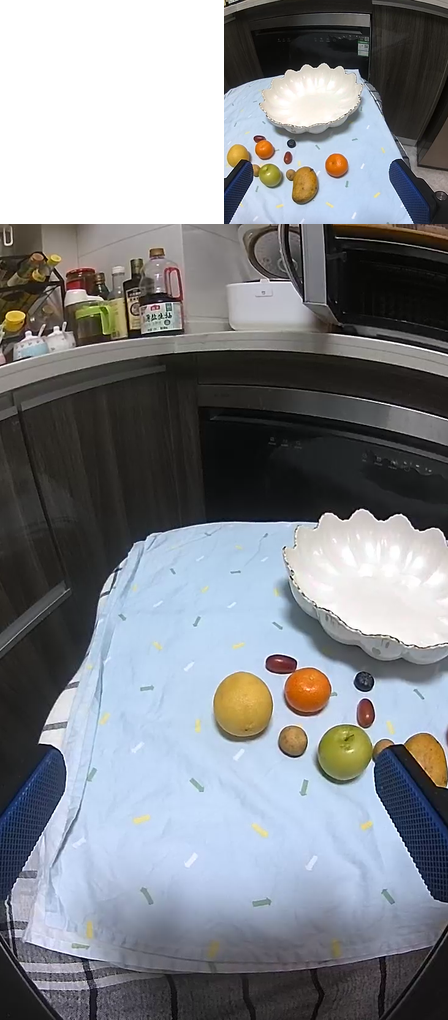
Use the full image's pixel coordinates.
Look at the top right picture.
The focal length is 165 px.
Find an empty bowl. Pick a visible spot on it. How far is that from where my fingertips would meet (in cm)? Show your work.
Where the fingertips would meet: pixel (322, 157), depth ≈ 12.9 cm
Empty bowl: pixel (310, 99), depth ≈ 51.6 cm
Forward = object depth - fingertip depth = 51.6 - 12.9 = 38.7 cm
Right of the fingertips ≈ -3.4 cm
Down from the fingertips ≈ -7.7 cm
Distance = sqrt(forward^2 + right^2 + down^2) = sqrt(38.7^2 + (-3.4)^2 + (-7.7)^2) = 39.6 cm
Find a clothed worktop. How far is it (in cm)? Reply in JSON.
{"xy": [345, 217], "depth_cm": 25.6}
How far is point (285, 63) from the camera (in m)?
0.798
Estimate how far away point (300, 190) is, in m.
0.282
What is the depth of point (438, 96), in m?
0.586
